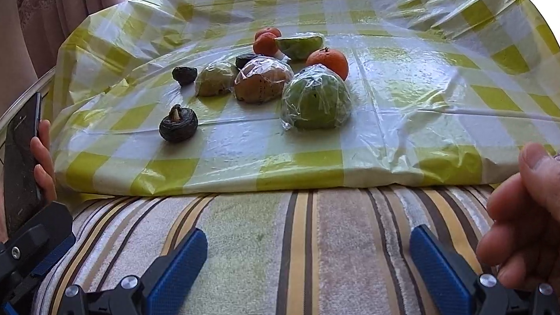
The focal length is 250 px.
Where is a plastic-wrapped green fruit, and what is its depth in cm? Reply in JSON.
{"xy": [315, 101], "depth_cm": 18.5}
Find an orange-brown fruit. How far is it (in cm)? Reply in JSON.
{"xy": [330, 58], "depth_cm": 22.4}
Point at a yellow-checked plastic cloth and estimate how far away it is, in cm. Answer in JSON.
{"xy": [460, 76], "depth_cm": 26.0}
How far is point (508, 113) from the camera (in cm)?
20.0
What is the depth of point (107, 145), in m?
0.209
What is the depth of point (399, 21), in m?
0.429
